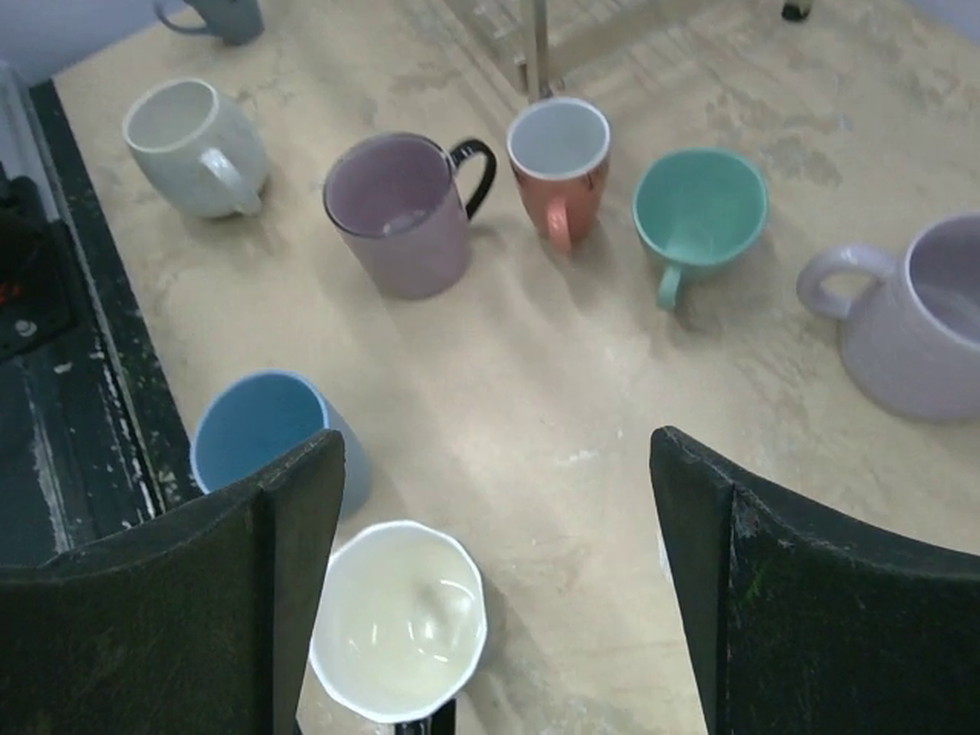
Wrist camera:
- Sweeping right in the camera image, does the gripper travel away from or toward the pale green mug seen at column 702, row 198?
= toward
- From the viewpoint of someone facing the lens, which side is the pale green mug seen at column 702, row 198 on when compared to the blue mug seen at column 270, row 409, left or right?
= left
- Suppose you tipped the photo onto its side so its top edge faced right. Which of the blue mug seen at column 270, row 409 or the white mug seen at column 192, row 141 would sit nearer the left edge?
= the blue mug
